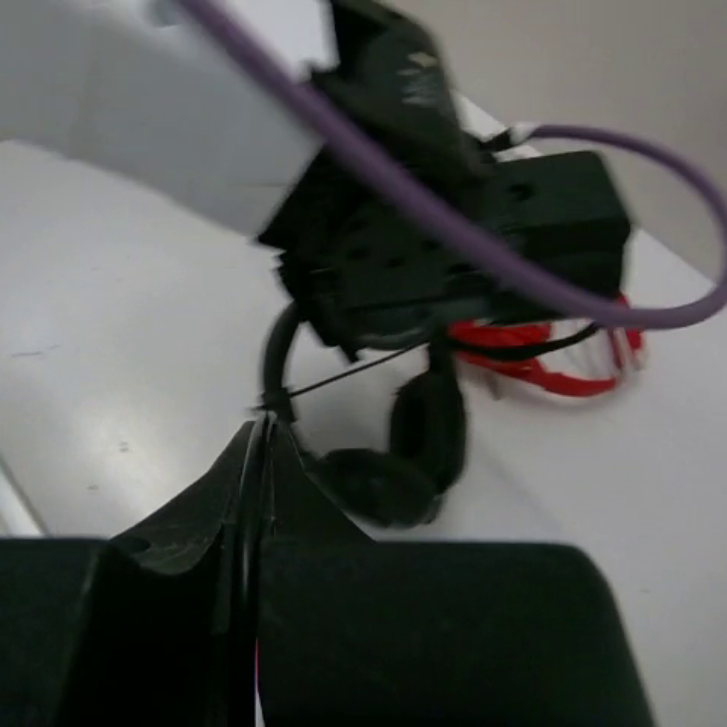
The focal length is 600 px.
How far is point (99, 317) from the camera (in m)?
0.551
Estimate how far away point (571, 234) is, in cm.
21.6
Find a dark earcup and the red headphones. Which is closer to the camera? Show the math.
Dark earcup: at (380, 488), depth ≈ 41.2 cm
Red headphones: at (626, 344), depth ≈ 56.2 cm
Depths: 41.2 < 56.2
Closer to the camera: dark earcup
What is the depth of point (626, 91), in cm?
62.0
